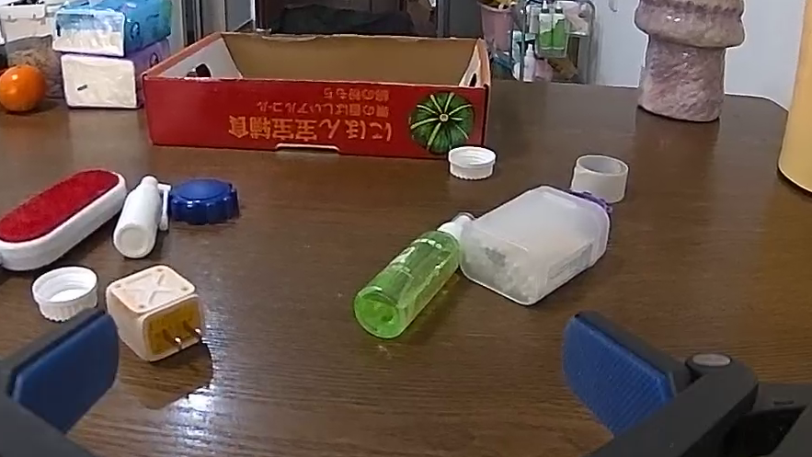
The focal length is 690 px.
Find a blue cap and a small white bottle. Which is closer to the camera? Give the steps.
Blue cap: at (204, 199), depth ≈ 50.7 cm
Small white bottle: at (140, 218), depth ≈ 45.7 cm
Depths: 45.7 < 50.7
Closer to the camera: small white bottle
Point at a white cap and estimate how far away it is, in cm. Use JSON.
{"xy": [63, 291], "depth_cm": 38.7}
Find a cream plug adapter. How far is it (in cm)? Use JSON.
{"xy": [154, 310], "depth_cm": 34.2}
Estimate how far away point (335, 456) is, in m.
0.289
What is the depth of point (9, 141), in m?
0.692
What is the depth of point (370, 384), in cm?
33.7
